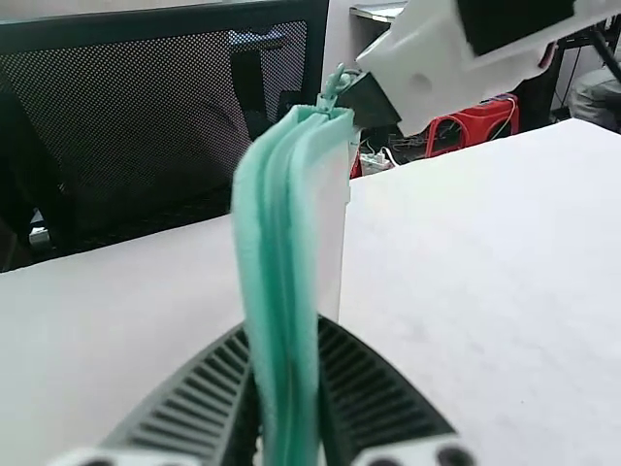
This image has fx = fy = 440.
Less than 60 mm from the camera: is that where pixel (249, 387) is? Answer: no
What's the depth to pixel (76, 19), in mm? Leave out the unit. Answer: 510
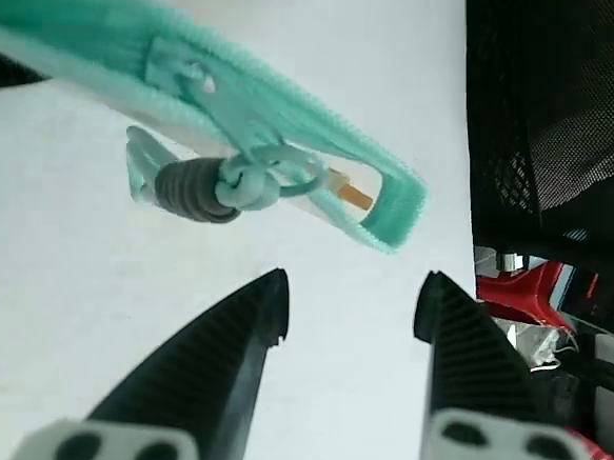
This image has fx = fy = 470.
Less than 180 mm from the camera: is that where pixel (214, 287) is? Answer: no
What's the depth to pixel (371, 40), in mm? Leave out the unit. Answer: 391
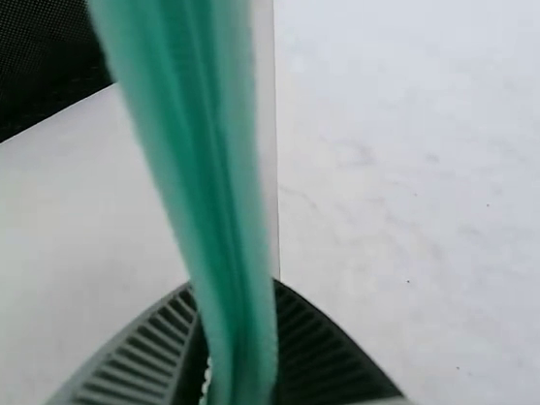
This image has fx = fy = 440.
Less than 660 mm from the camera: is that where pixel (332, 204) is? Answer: yes
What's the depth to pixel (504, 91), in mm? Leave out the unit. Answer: 307
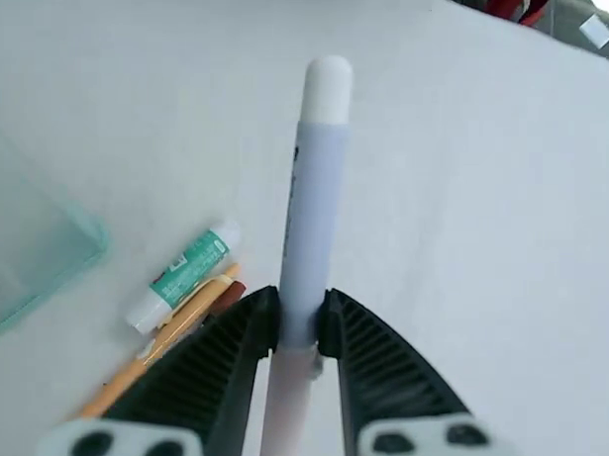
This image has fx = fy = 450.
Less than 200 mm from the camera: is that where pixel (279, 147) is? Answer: no
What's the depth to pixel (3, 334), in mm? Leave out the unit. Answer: 263
